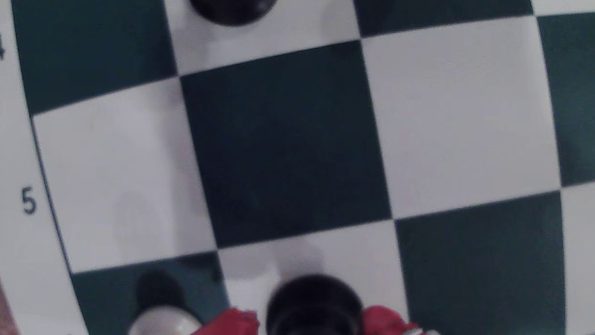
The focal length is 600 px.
**Question:** What is the depth value of the spot at pixel 68,15? (in cm) Return JSON.
**Answer:** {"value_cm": 11.7}

**Question:** What's the depth of the spot at pixel 116,56 in this frame? (in cm) Return JSON.
**Answer:** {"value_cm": 11.8}

**Question:** What's the distance from my viewpoint to the spot at pixel 49,147? (in cm) Return JSON.
**Answer:** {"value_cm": 12.2}

